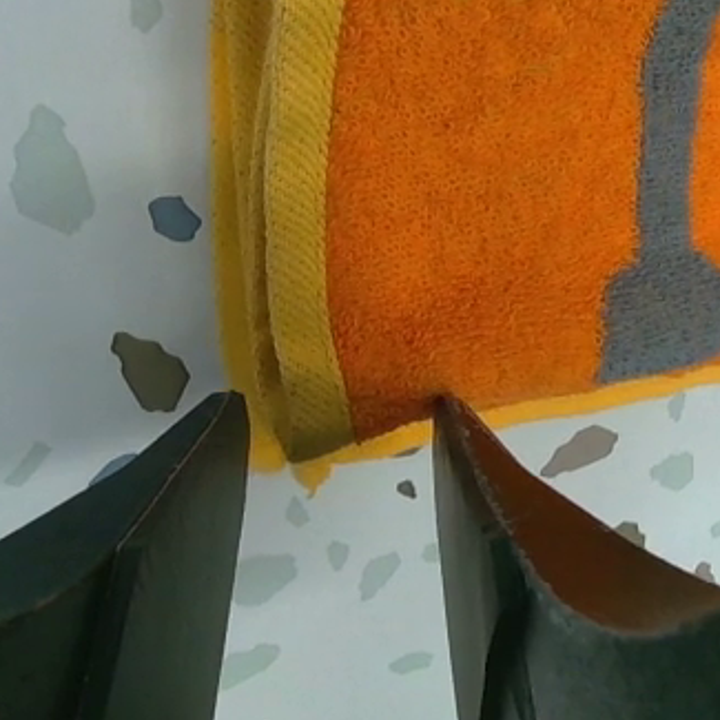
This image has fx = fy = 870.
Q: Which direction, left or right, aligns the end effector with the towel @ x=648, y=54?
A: right
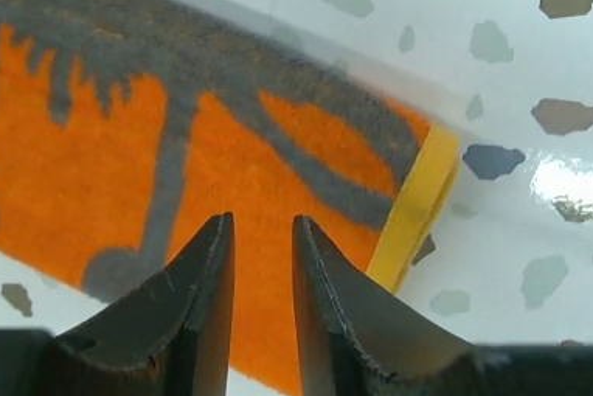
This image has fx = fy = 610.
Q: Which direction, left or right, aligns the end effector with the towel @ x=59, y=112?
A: left
